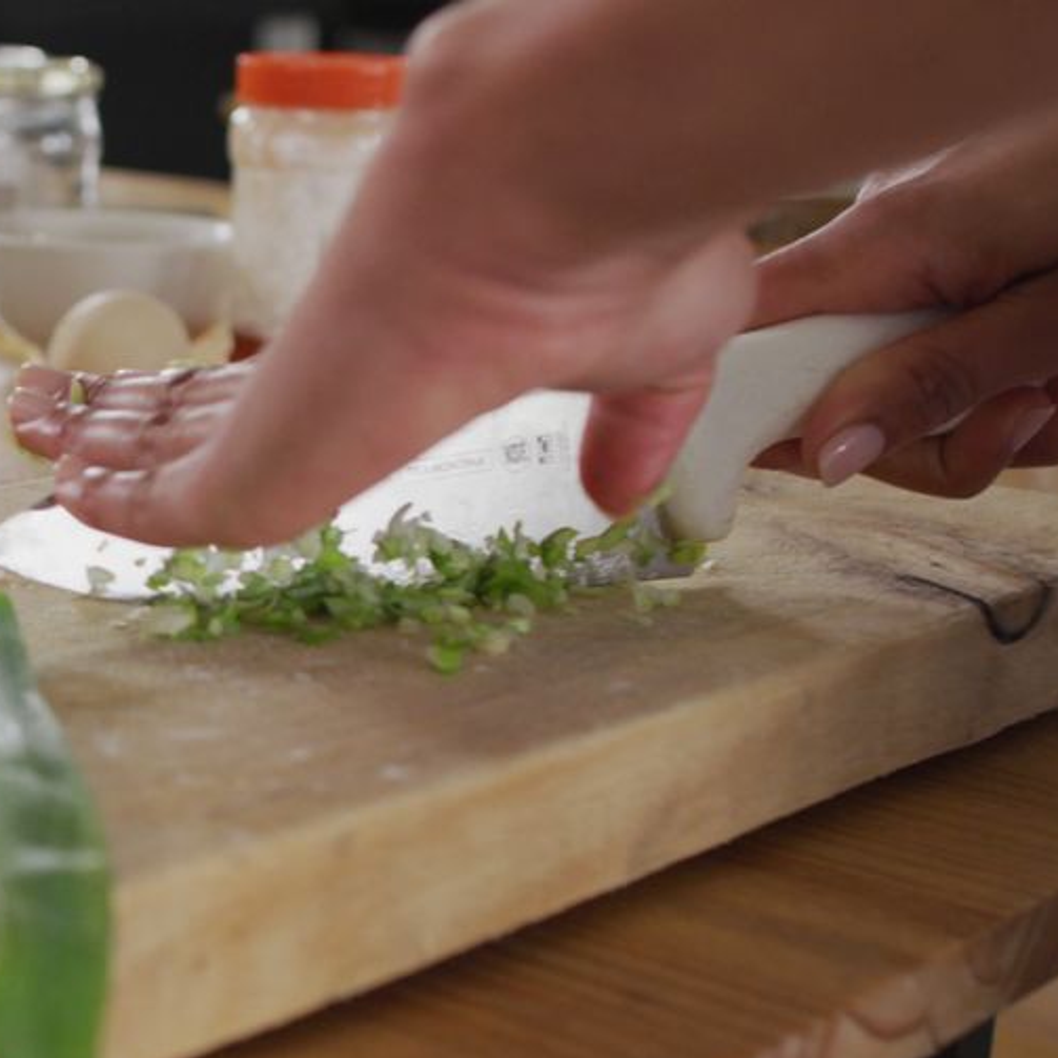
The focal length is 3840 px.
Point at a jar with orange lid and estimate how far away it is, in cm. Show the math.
Position in the image: (297, 167)
Endpoints: (247, 339), (333, 53)
Size in pixels = sqrt((333 - 247)^2 + (339 - 53)^2) = 299 px
True size: about 13.3 cm
Depth = focal length * true size / size in pixels = 3840 * 13.3 / 299 = 170.8 cm
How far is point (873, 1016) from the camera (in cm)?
104.3
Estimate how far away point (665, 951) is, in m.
1.07
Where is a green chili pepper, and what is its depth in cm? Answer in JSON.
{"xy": [26, 848], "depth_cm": 95.9}
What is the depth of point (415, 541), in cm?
117.2
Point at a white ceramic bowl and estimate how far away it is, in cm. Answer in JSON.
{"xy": [91, 261], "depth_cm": 167.7}
